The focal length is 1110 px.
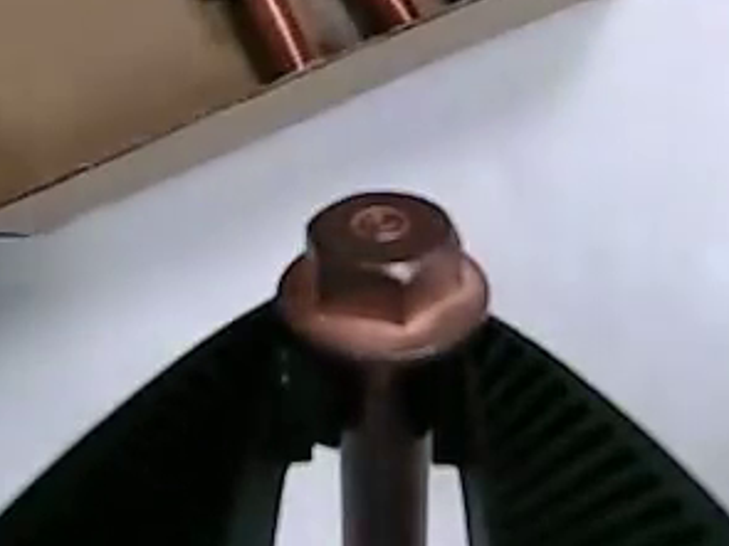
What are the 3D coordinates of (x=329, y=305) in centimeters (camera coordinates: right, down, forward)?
(-0.4, 0.3, 12.0)

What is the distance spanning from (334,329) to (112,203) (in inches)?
5.97

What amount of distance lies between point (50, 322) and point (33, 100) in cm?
5.1

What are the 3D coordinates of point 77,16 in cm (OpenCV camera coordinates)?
(-6.6, -5.9, 25.7)

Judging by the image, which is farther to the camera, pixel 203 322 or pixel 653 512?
pixel 203 322

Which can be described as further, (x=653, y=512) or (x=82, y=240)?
(x=82, y=240)

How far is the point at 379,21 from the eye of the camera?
24.6 centimetres

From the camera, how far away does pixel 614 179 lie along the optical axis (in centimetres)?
24.9

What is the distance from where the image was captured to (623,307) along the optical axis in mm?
250

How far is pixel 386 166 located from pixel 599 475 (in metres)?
0.156

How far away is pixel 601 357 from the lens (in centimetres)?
25.1

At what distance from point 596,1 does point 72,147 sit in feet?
0.408

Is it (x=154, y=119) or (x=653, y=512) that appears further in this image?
(x=154, y=119)

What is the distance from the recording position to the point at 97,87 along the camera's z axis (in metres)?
0.257

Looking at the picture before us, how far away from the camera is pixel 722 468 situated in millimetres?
250

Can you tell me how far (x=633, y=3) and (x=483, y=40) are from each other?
1.42 inches

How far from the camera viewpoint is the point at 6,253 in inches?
10.31

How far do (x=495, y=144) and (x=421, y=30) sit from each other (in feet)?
0.167

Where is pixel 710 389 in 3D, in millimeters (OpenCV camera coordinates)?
(77, 26, 249)

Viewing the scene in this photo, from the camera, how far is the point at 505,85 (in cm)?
25.0

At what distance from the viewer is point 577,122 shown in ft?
0.818
